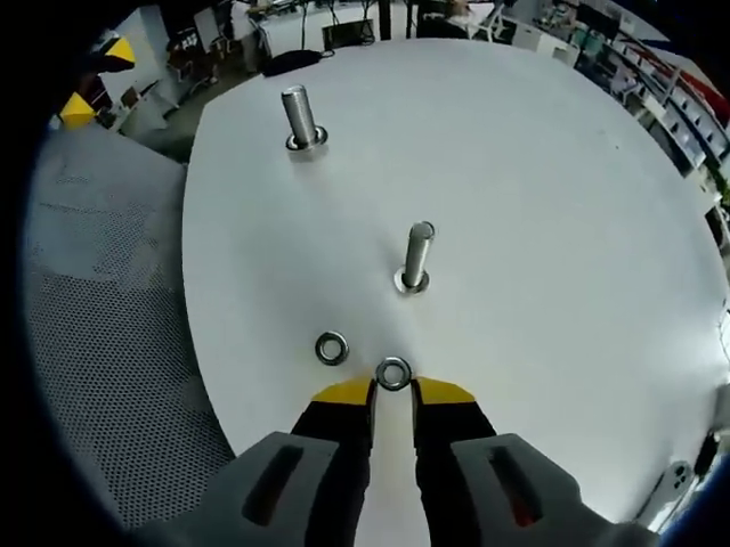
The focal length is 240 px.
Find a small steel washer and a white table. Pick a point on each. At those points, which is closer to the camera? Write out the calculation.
Small steel washer: pixel (394, 373), depth ≈ 12.4 cm
White table: pixel (548, 229), depth ≈ 15.6 cm
Comparison: 12.4 < 15.6
Closer: small steel washer
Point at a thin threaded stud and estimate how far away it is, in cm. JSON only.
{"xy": [415, 258], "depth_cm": 10.2}
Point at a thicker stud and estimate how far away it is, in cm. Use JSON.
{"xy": [300, 117], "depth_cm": 15.0}
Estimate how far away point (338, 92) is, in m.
0.236
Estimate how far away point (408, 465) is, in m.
0.104
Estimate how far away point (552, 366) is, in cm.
12.0
